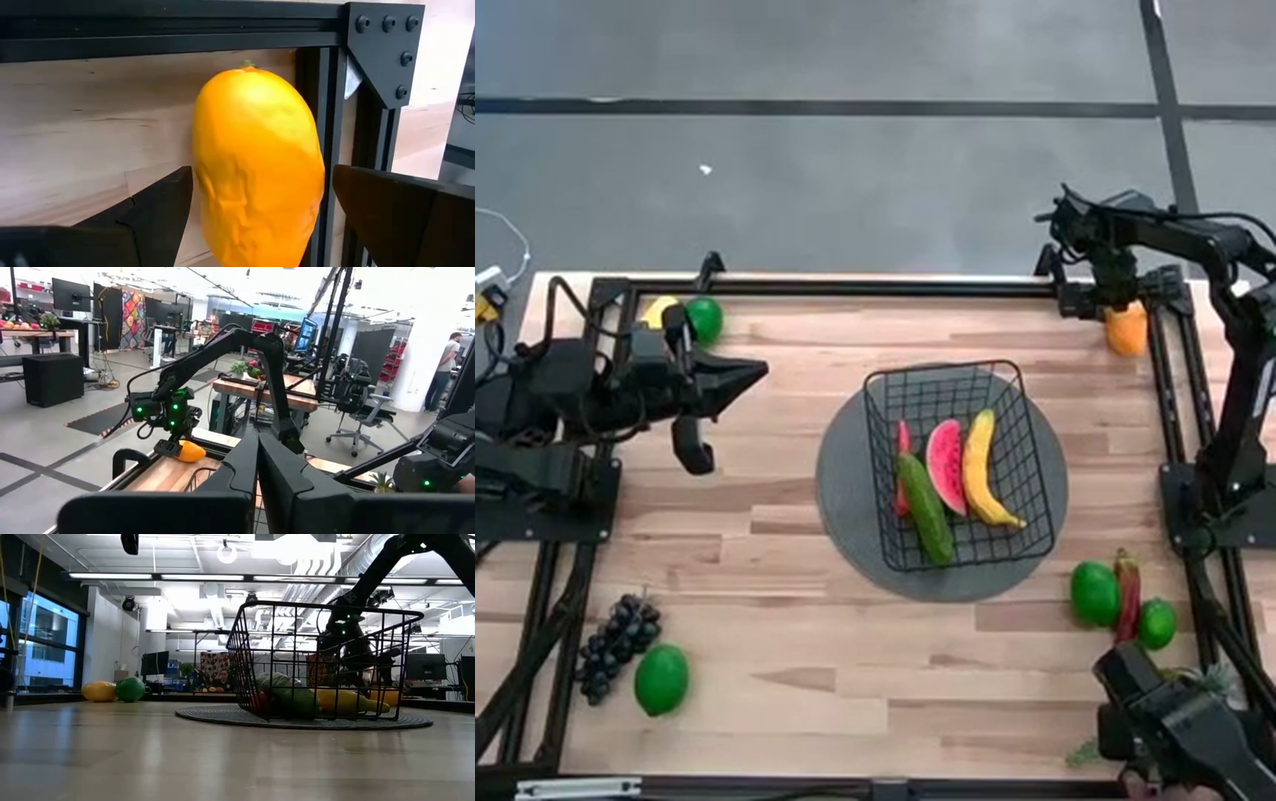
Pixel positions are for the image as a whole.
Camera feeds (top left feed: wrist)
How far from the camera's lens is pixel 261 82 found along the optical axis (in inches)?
3.85

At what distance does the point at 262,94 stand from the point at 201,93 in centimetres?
2.7

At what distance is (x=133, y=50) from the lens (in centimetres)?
8.9

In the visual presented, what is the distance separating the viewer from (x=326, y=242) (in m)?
0.17

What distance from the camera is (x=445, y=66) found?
207mm

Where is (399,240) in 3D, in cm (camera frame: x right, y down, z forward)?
(4.4, 3.0, 6.6)

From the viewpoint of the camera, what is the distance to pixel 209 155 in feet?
0.32

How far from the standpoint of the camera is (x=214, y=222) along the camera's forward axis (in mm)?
101

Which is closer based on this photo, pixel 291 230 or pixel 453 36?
pixel 291 230

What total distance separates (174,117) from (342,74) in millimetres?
95

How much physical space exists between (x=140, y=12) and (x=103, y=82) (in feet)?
0.12

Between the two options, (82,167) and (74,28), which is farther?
(82,167)

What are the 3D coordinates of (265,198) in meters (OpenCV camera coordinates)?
(0.010, 0.027, 0.097)

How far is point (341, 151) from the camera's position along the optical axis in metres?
0.17

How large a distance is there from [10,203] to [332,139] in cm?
16.1

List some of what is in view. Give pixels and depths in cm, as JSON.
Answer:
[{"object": "orange-yellow fruit", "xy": [255, 163], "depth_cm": 9.4}]

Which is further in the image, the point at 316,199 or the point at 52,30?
the point at 316,199

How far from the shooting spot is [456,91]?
0.739 feet
